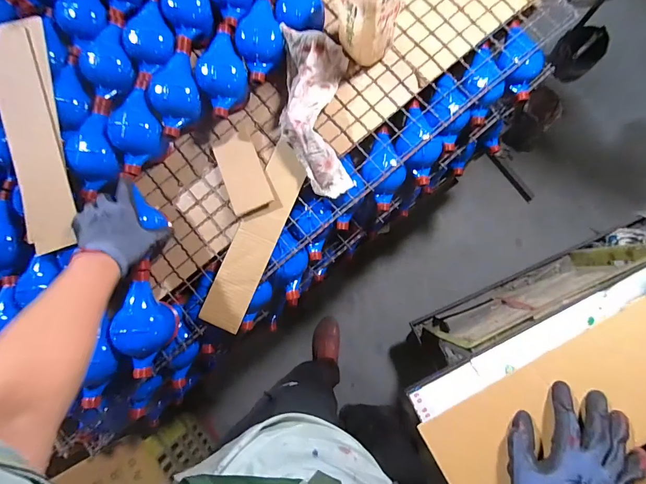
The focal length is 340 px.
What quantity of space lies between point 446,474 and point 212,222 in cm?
51.4

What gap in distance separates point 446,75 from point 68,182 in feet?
2.211

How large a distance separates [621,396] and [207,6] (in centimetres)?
84.8

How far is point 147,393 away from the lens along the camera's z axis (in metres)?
0.626

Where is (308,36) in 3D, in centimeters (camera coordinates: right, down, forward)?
(-2.3, -33.4, 55.0)

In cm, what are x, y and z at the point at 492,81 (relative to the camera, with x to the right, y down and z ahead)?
(31.0, -29.5, 61.9)

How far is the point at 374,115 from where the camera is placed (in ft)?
2.027

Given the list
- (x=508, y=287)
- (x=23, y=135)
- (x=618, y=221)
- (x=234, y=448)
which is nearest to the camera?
(x=234, y=448)

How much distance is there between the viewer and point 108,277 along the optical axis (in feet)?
1.391

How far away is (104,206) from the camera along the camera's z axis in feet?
1.675

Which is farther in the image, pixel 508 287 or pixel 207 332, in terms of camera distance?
pixel 508 287

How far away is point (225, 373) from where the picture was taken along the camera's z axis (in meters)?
1.151

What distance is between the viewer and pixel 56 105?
0.555 m

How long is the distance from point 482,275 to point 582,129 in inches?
26.08

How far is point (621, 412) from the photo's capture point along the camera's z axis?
0.400 meters

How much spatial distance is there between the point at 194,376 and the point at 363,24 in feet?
2.596

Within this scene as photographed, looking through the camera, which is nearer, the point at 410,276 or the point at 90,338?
the point at 90,338

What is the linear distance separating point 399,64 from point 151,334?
630 millimetres

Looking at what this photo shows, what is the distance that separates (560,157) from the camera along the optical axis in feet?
4.181

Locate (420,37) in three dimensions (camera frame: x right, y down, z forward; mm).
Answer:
(180, -378, 624)

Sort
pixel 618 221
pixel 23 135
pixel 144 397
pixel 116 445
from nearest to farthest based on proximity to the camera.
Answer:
pixel 23 135, pixel 144 397, pixel 116 445, pixel 618 221

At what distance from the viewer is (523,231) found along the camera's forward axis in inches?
48.61

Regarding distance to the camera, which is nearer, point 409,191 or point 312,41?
point 312,41
